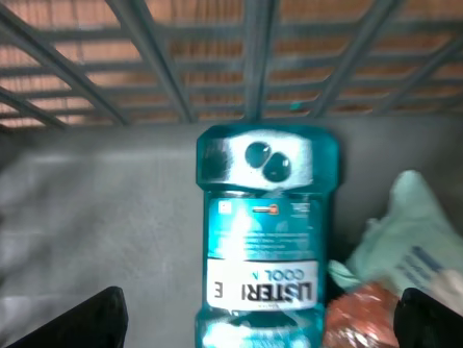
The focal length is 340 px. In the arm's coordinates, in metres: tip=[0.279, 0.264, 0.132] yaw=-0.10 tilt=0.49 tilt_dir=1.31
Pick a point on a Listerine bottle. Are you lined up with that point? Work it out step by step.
Listerine bottle: at (264, 240)
Spot straight below the gripper: (243, 258)
Error right in the picture ≈ 0.011 m
Error up in the picture ≈ 0.010 m
Picture right, in the arm's axes = (cos(yaw), sin(yaw)) = (cos(-0.10), sin(-0.10)) = (0.995, -0.100)
Picture up, in the arm's axes = (-sin(yaw), cos(yaw)) = (0.100, 0.995)
Move = error right × picture right + error up × picture up = 0.011 × (0.995, -0.100) + 0.010 × (0.100, 0.995) = (0.012, 0.009) m
New position = tip + move = (0.279, 0.264) + (0.012, 0.009) = (0.291, 0.273) m
Distance to move = √(0.012² + 0.009²) = 0.015 m
Lined up (within 0.02 m)? 0.015 < 0.02, so yes
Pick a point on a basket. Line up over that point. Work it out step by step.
Basket: at (58, 209)
Spot straight below the gripper: (243, 258)
Error right in the picture ≈ -0.111 m
Error up in the picture ≈ 0.023 m
Picture right, in the arm's axes = (cos(yaw), sin(yaw)) = (cos(-0.10), sin(-0.10)) = (0.995, -0.100)
Picture up, in the arm's axes = (-sin(yaw), cos(yaw)) = (0.100, 0.995)
Move = error right × picture right + error up × picture up = -0.111 × (0.995, -0.100) + 0.023 × (0.100, 0.995) = (-0.108, 0.034) m
New position = tip + move = (0.279, 0.264) + (-0.108, 0.034) = (0.171, 0.298) m
Distance to move = √((-0.108)² + 0.034²) = 0.113 m
Already lined up (within 0.02 m)? 0.113 ≥ 0.02, so no
